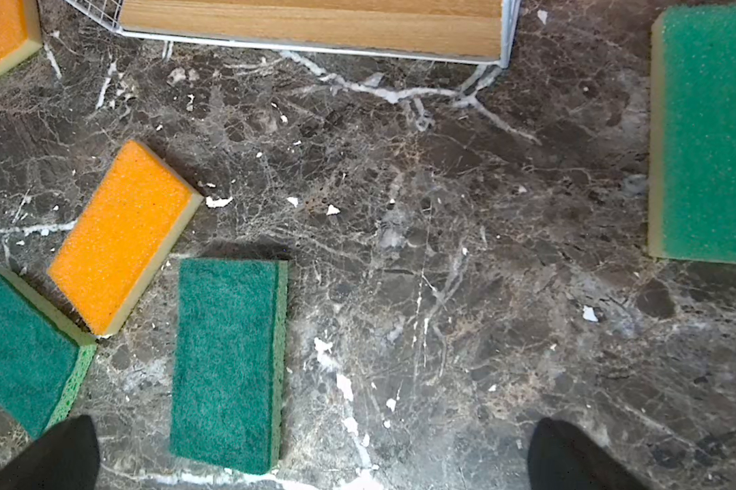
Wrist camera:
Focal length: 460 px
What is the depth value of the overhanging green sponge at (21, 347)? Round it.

The camera is 35 centimeters from the overhanging green sponge at (21, 347).

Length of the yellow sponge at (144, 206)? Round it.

Somewhere around 12 centimeters.

